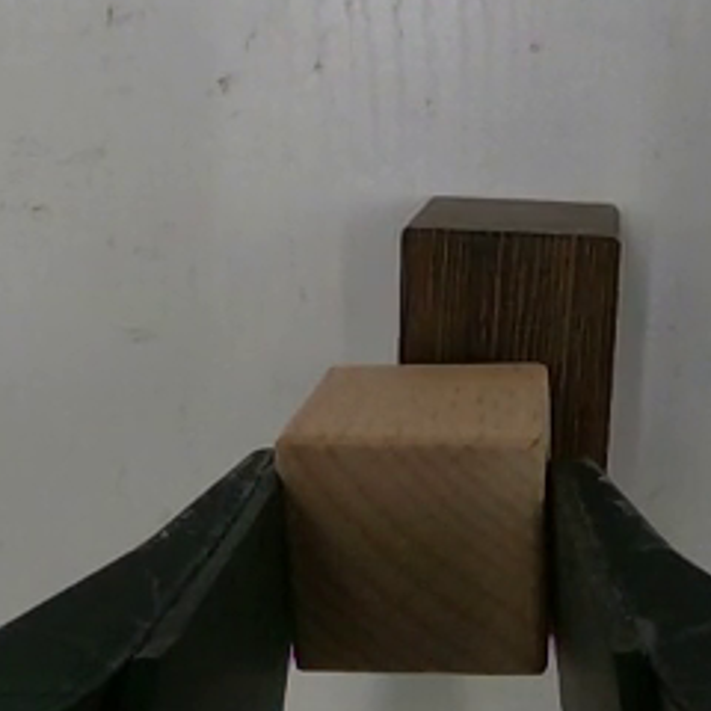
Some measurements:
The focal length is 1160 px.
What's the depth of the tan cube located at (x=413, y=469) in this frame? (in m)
0.13
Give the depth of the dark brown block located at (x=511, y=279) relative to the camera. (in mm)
155
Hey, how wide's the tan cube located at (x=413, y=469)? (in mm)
28
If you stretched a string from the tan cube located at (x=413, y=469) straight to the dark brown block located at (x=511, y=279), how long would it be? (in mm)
37
